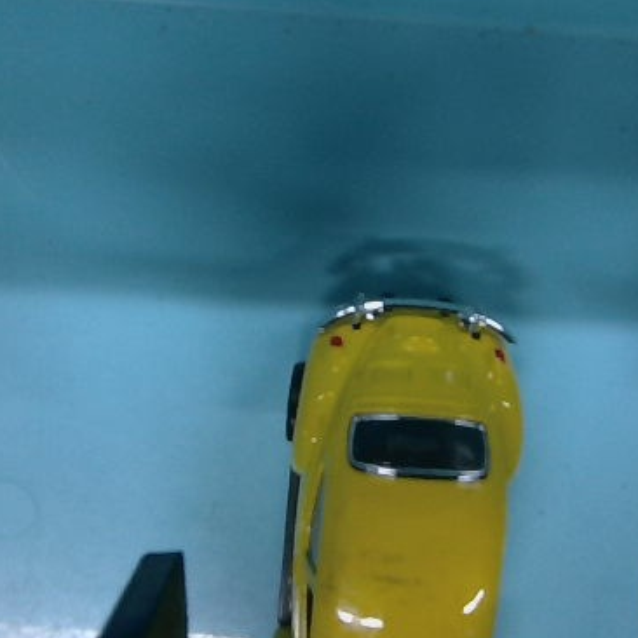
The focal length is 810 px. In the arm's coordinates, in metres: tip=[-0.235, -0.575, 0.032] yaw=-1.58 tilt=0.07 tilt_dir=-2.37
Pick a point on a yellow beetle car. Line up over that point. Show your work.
Yellow beetle car: at (396, 539)
Where the gripper would land: (417, 574)
Error right in the image: about -0.006 m
Error up in the image: about 0.016 m
Image right, in the arm's axes = (cos(yaw), sin(yaw)) = (cos(-1.58), sin(-1.58)) = (-0.009, -1.000)
Image up, in the arm's axes = (-sin(yaw), cos(yaw)) = (1.000, -0.009)
Move = error right * image right + error up * image up = -0.006 * (-0.009, -1.000) + 0.016 * (1.000, -0.009) = (0.016, 0.006) m
New position = tip + move = (-0.235, -0.575) + (0.016, 0.006) = (-0.219, -0.569) m
Distance to move = sqrt(0.016^2 + 0.006^2) = 0.017 m
Lined up before moving (within 0.02 m)? 0.017 < 0.02, so yes
